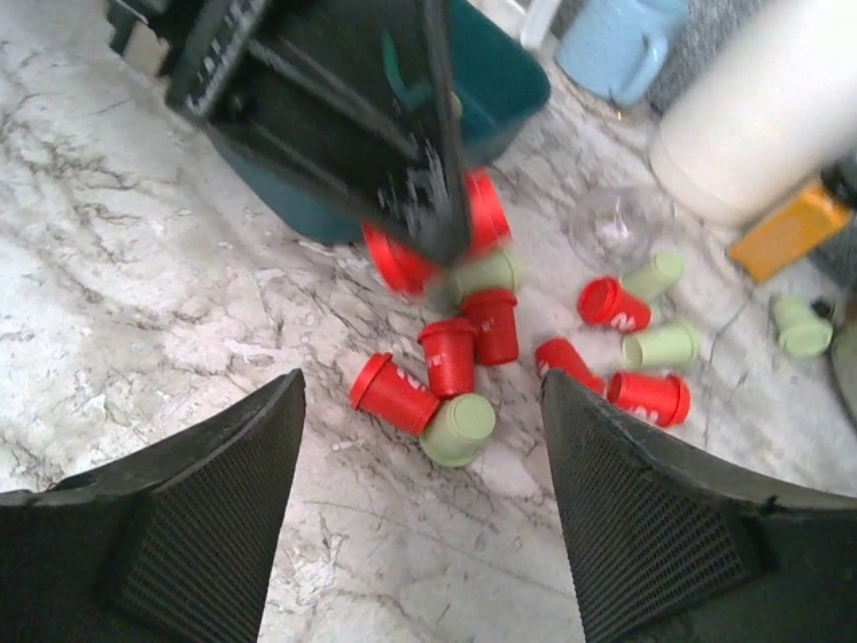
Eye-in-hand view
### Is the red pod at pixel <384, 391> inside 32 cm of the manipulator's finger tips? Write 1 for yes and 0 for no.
1

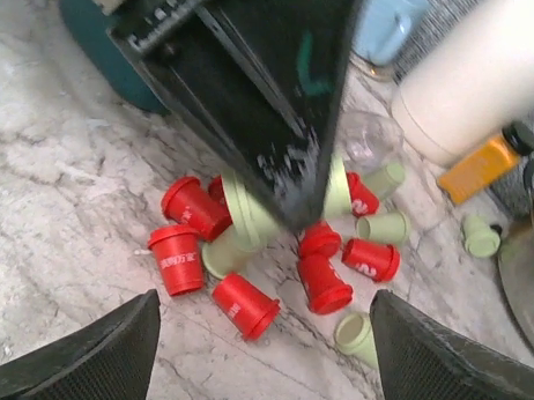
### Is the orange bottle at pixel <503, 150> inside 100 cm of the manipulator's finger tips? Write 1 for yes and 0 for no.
1

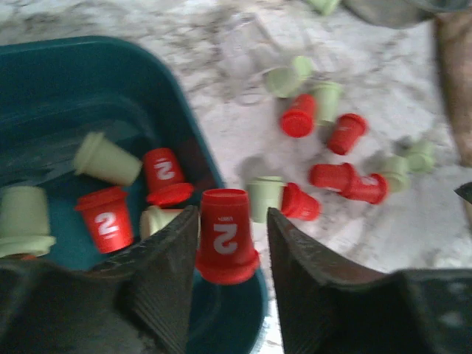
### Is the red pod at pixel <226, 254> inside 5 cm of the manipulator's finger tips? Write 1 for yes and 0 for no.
1

